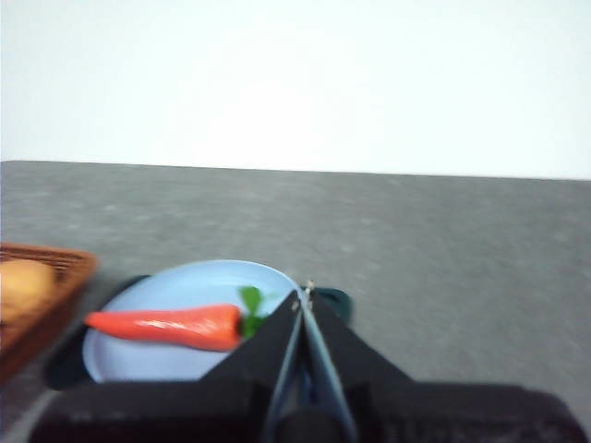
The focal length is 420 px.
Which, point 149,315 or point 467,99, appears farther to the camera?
point 467,99

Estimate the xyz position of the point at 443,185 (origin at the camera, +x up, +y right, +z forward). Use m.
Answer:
(0.060, 0.245, 0.727)

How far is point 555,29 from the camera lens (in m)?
0.627

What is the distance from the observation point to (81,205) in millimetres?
712

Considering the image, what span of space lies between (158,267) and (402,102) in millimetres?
479

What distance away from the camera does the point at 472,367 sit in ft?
1.218

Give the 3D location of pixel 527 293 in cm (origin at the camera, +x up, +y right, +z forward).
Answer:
(-8.0, 24.6, 45.9)

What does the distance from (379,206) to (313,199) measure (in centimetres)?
11.2

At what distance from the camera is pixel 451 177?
761mm

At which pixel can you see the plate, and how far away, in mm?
(185, 286), 472 mm

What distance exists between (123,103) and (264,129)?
0.941 ft

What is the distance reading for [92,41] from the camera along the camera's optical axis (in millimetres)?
774

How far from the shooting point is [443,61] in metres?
0.676

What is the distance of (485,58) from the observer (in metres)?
0.663

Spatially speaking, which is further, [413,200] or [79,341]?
[413,200]

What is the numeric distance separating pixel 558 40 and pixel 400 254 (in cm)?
42.2

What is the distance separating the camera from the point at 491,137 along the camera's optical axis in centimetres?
71.6

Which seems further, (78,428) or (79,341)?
(79,341)
